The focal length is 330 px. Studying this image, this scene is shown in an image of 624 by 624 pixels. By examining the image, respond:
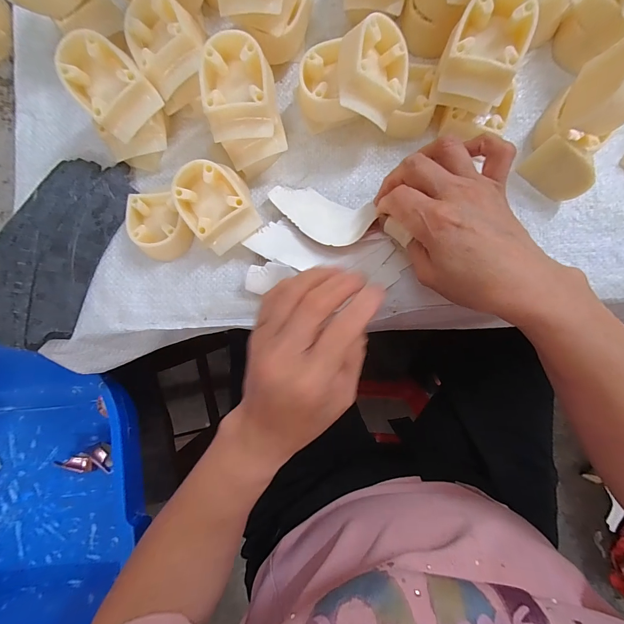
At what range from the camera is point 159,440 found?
1.787 ft

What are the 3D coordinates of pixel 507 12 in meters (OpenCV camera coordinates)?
(0.125, -0.191, 0.207)

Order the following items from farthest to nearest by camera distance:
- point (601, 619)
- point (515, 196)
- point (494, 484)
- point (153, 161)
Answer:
point (494, 484), point (153, 161), point (515, 196), point (601, 619)

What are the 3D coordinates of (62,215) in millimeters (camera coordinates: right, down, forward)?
(-203, -78, 264)

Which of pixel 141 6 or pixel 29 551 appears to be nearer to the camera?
pixel 141 6

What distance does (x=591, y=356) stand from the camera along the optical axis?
0.18 meters

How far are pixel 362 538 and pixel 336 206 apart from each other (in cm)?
26.3

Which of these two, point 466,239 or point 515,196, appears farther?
point 515,196

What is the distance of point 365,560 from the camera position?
23.8 centimetres

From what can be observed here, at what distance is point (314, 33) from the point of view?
0.28 metres

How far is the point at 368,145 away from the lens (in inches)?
10.56

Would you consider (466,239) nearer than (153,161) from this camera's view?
Yes

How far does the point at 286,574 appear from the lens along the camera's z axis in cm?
27.5

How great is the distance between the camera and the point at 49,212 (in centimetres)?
26.5

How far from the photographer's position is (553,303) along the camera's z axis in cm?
18.5

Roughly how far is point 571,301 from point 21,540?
0.80 metres

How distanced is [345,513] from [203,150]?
1.100 ft

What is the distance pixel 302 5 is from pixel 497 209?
0.697 feet

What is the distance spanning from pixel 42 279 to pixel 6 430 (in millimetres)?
444

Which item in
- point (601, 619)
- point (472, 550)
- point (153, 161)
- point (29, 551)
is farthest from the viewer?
point (29, 551)

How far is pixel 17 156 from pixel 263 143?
223mm

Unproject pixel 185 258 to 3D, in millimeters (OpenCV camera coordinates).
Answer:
(-105, -44, 269)

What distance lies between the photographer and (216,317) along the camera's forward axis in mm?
272
